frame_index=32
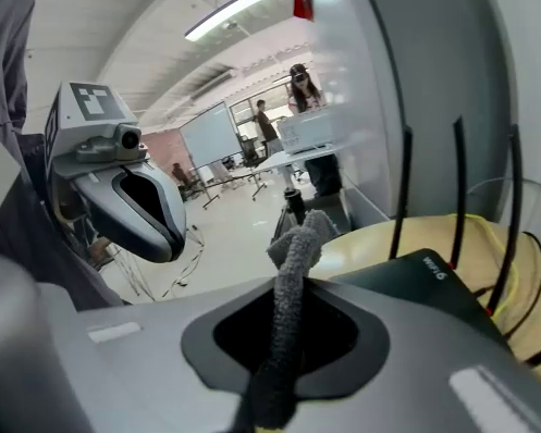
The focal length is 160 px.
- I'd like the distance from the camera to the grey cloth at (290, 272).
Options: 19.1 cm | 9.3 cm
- 9.3 cm
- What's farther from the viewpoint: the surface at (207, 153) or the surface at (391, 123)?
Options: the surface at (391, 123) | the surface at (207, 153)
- the surface at (207, 153)
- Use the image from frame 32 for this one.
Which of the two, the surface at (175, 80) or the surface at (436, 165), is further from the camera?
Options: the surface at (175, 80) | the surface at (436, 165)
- the surface at (175, 80)
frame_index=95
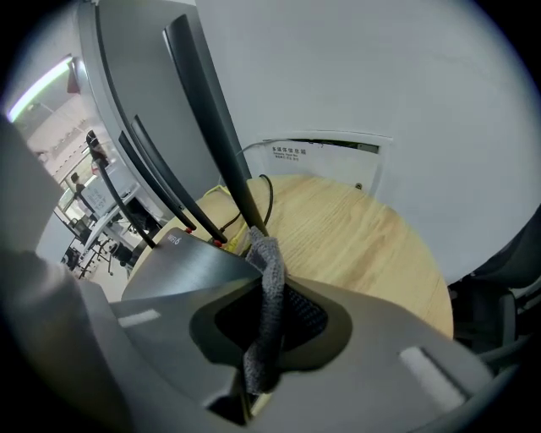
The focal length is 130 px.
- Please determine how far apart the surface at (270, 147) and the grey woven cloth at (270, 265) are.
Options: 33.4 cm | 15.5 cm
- 33.4 cm
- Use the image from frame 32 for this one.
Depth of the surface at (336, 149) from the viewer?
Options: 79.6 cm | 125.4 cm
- 79.6 cm
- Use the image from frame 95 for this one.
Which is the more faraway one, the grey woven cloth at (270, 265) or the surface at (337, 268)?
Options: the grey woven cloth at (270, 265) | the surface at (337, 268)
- the surface at (337, 268)
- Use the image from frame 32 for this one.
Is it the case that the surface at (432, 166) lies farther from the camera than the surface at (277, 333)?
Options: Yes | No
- Yes
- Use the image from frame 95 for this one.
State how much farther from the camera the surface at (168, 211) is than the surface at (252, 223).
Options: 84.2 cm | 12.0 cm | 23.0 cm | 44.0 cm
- 23.0 cm
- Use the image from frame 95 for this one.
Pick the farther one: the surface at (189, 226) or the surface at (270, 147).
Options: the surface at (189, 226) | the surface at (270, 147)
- the surface at (270, 147)
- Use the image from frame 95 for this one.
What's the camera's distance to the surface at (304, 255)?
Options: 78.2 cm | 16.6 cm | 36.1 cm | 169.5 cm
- 16.6 cm
